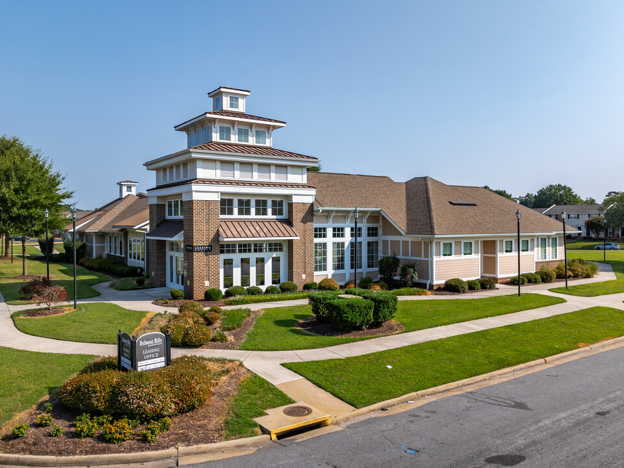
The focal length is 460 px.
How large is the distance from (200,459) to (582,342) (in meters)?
14.5

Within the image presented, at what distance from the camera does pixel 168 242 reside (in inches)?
1096

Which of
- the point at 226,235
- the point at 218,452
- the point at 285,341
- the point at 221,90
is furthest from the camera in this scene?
the point at 221,90

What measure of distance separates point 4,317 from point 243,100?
17.8m

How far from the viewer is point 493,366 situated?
13446 mm

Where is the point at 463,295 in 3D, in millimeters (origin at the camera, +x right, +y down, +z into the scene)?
(8767, 3547, 26447)

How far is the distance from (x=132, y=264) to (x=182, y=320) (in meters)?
22.1

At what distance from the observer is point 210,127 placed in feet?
90.3

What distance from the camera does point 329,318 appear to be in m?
17.5

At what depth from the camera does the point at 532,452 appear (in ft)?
26.9

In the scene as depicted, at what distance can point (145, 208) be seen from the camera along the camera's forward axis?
1648 inches

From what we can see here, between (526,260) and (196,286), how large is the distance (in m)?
23.2

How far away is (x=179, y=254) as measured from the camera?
2642 centimetres

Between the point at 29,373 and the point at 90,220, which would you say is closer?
the point at 29,373

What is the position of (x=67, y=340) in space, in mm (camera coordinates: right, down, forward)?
(-8157, 3573, 15364)

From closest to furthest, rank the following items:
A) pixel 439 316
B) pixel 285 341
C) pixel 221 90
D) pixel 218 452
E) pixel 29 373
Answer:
pixel 218 452 < pixel 29 373 < pixel 285 341 < pixel 439 316 < pixel 221 90

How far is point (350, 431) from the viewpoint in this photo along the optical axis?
9.29 metres

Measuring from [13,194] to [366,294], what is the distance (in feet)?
80.4

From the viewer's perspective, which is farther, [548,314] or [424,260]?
[424,260]

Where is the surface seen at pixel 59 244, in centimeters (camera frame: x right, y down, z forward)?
(-4267, 181, 7769)

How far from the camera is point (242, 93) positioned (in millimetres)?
29003

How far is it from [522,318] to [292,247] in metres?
12.8

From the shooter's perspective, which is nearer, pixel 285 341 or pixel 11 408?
pixel 11 408
